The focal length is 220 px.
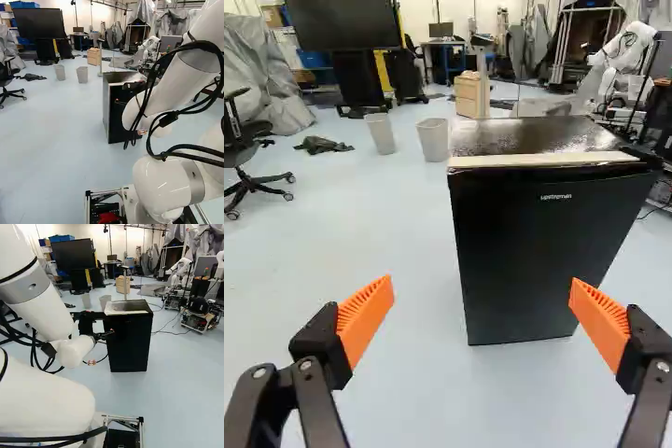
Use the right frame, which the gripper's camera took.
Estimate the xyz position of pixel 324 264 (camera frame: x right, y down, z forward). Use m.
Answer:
(-0.717, 0.245, 1.447)

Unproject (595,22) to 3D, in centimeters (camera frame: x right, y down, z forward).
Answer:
(280.2, -388.0, 393.9)

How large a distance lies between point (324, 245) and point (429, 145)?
136.6 cm

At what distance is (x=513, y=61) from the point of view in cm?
689.7

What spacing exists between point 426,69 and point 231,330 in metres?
8.227

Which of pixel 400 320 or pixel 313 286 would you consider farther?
pixel 313 286

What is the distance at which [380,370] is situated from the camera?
3.005 feet

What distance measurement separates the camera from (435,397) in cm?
80.4

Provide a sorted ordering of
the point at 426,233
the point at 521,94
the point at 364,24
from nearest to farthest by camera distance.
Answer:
the point at 426,233
the point at 364,24
the point at 521,94

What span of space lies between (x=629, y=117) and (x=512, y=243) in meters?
2.243

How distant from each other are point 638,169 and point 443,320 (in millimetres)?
945

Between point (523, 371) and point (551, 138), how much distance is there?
2.793 feet

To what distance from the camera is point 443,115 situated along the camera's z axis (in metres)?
4.149

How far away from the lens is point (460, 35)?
688.8cm

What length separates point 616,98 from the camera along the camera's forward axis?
2.041 m

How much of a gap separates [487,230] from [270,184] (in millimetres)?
2661

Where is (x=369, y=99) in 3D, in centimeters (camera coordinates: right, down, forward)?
(-139.5, -225.5, 440.2)

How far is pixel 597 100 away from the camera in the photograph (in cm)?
208.6

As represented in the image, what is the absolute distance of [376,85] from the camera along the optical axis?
14.030 feet

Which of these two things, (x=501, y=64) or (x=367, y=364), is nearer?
(x=367, y=364)

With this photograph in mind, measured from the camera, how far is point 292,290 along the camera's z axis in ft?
4.319

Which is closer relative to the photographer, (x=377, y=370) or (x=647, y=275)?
(x=377, y=370)

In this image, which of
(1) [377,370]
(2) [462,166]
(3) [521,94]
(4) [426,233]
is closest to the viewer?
(2) [462,166]
